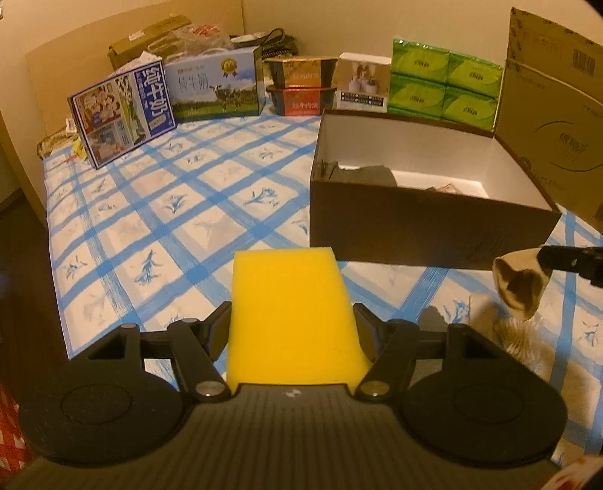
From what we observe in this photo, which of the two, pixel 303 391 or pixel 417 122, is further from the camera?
pixel 417 122

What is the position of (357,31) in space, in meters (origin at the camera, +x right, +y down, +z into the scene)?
(0.300, -0.977, 1.031)

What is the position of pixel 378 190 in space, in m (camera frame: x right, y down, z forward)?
(0.087, -0.049, 0.274)

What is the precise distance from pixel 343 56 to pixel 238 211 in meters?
0.485

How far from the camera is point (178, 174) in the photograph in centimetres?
54.1

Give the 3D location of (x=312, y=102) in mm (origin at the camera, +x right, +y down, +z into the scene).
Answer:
(53, -380, 716)

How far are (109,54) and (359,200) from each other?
140.1cm

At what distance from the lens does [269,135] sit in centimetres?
64.7

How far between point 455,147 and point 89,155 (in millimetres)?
850

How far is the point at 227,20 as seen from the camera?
4.316ft

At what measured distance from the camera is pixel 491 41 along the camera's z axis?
0.658 metres

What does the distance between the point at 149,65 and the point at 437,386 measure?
2.807ft

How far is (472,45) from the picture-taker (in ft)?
2.390

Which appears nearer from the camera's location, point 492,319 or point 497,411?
point 497,411

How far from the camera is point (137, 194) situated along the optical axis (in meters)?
0.498

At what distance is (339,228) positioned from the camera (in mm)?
319

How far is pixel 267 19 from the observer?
1.292 meters

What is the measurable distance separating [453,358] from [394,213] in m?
0.241

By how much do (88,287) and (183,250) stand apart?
16.5 cm

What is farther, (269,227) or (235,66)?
(235,66)

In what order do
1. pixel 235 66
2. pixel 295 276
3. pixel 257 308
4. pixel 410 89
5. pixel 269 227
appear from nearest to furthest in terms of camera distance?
pixel 257 308 < pixel 295 276 < pixel 269 227 < pixel 410 89 < pixel 235 66

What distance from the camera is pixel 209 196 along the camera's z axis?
1.550 ft

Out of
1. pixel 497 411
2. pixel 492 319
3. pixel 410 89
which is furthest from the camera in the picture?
pixel 410 89
